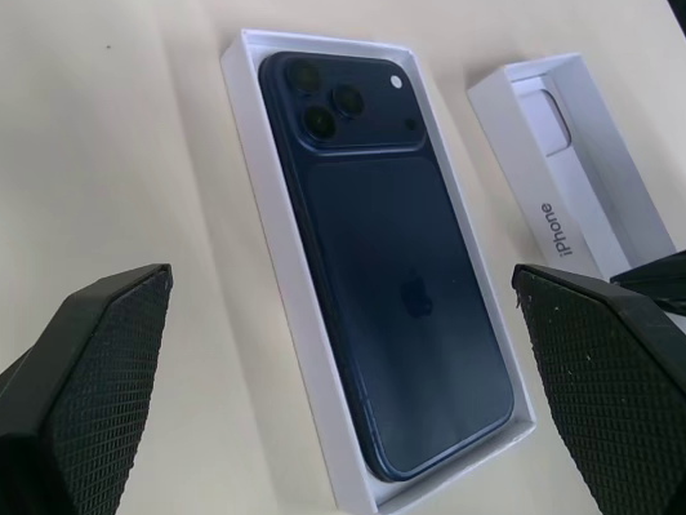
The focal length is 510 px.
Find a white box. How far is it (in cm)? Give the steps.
Location: (268, 196)
Edges: (323, 38), (442, 486)
Size in pixels = √((442 - 323)² + (486 - 38)²) = 464 px
Actual size ≈ 17.0 cm
Distance = focal length × actual size / size in pixels = 510 × 17.0 / 464 = 18.7 cm
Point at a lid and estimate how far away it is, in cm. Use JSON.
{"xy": [582, 169], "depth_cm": 30.1}
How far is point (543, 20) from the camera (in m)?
0.338
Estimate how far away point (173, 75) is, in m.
0.181
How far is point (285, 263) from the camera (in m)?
0.172
